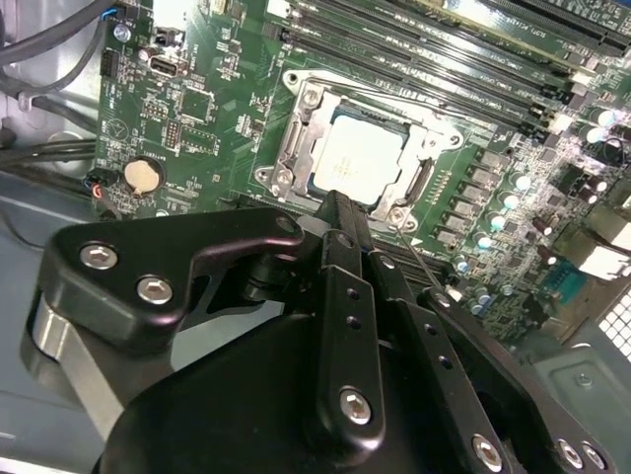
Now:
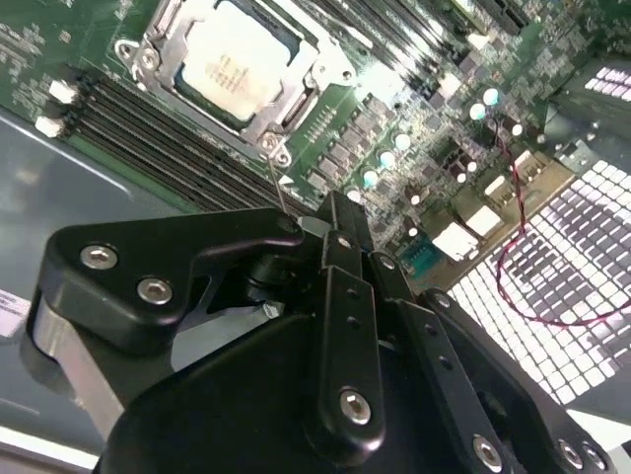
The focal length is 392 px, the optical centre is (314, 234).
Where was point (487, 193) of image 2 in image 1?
[625, 206]
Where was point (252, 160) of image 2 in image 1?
[383, 233]
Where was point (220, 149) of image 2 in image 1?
hidden
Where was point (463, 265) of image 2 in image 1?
[619, 283]
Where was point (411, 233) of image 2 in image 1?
[551, 261]
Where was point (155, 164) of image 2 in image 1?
hidden
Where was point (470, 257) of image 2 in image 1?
[624, 274]
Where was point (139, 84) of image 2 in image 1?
[279, 198]
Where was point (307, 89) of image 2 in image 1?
[421, 162]
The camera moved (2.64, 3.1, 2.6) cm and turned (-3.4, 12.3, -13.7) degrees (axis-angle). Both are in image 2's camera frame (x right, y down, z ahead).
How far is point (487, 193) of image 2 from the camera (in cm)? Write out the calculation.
Same point in image 1: (625, 206)
Lens distortion: small
Without the rotation = (625, 206) rotated by (3.4, -12.3, 13.7) degrees = (508, 244)
Shift in y = 244 - 193 = 51 px
Pixels from centre = 244 - 234 = 10 px
Depth = (focal length * move down - pixels from centre * move ahead) / shift = (392 * 3.1 - 10 * 2.6) / 51 = (1215.2 - 26) / 51 = 1189.2 / 51 = 23.3 cm
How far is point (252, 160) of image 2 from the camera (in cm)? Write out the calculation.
Same point in image 1: (383, 233)
Lens distortion: small
Without the rotation = (383, 233) rotated by (3.4, -12.3, 13.7) degrees = (300, 216)
Shift in y = 216 - 160 = 56 px
Pixels from centre = 216 - 234 = -18 px
Depth = (focal length * move down - pixels from centre * move ahead) / shift = (392 * 3.1 - (-18) * 2.6) / 56 = (1215.2 - (-46.8)) / 56 = 1262 / 56 = 22.5 cm
